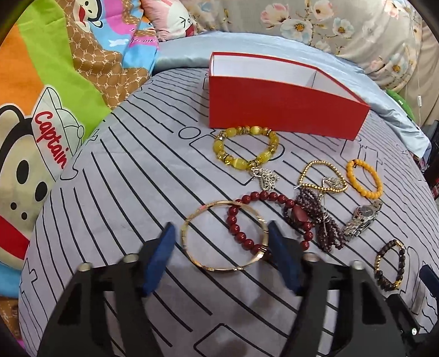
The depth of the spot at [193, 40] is 0.58m.
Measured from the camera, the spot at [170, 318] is 0.08m away.
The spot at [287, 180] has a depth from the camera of 0.16m.
